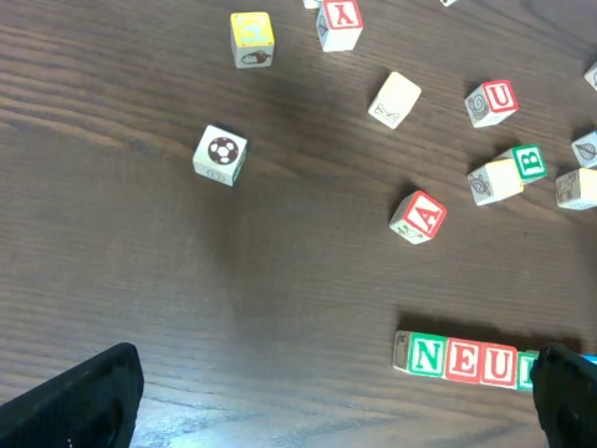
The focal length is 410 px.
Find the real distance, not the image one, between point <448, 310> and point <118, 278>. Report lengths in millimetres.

257 millimetres

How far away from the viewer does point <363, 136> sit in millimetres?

350 millimetres

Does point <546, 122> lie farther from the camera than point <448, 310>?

Yes

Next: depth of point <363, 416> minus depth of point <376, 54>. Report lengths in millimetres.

-67 millimetres

